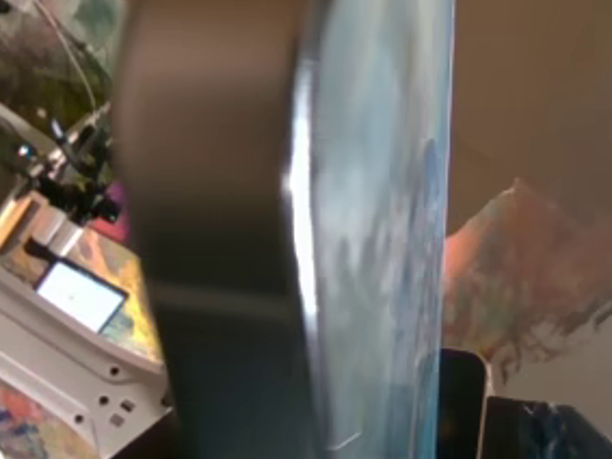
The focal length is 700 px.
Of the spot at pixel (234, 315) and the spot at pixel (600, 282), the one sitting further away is the spot at pixel (600, 282).
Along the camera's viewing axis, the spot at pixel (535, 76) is 87 cm out.
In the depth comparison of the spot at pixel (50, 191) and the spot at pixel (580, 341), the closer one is the spot at pixel (50, 191).
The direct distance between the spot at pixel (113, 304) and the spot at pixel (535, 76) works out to 197 cm.
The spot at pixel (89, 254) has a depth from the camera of 262 cm.
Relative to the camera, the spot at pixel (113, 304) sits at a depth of 253 cm.
